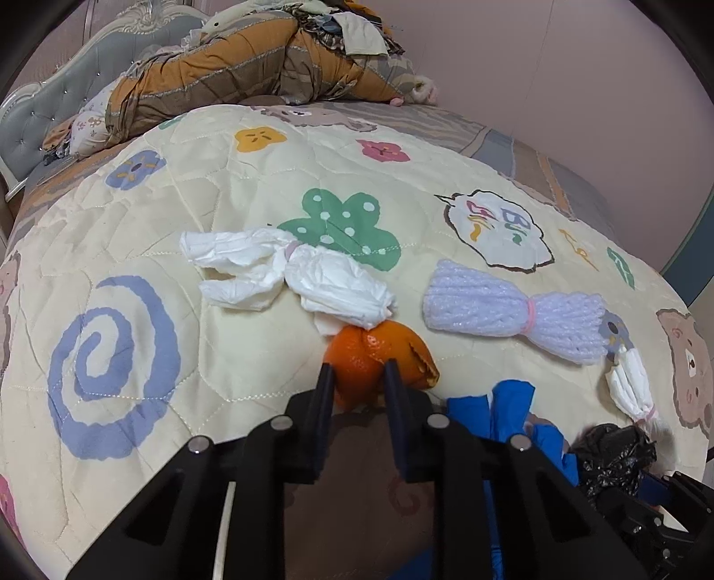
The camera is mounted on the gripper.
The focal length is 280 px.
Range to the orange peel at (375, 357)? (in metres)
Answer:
0.125 m
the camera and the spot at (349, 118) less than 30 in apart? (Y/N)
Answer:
Y
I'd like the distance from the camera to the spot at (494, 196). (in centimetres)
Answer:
33.1 cm
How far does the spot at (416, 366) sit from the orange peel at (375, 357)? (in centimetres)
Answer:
2.1 cm
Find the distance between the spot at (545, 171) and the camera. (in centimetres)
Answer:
75.7 cm
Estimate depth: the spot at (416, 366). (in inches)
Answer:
5.1 in
